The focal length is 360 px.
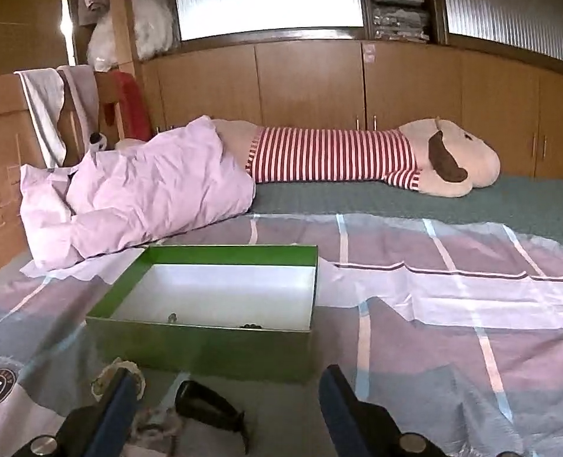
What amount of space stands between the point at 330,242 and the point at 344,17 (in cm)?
97.4

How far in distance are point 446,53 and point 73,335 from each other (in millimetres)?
1405

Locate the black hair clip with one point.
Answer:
(212,406)

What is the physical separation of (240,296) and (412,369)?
277 millimetres

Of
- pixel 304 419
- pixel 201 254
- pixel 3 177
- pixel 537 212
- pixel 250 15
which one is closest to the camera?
pixel 304 419

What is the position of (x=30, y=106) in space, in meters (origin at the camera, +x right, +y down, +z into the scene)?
(-0.596, -0.331, 0.703)

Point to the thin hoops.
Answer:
(149, 436)

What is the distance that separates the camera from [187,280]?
567 mm

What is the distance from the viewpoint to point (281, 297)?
53.2cm

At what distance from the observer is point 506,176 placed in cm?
117.6

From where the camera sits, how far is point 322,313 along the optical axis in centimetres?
49.2

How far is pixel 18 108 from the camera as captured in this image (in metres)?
0.667

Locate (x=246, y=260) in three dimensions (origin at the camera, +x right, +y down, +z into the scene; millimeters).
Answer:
(-54, 49, 550)

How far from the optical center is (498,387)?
0.335 metres

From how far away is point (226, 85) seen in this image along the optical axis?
126.7cm

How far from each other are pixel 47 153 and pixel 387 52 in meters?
1.136

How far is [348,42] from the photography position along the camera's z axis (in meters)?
1.165

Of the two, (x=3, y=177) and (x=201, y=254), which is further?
(x=3, y=177)

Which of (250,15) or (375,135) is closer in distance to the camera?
(375,135)
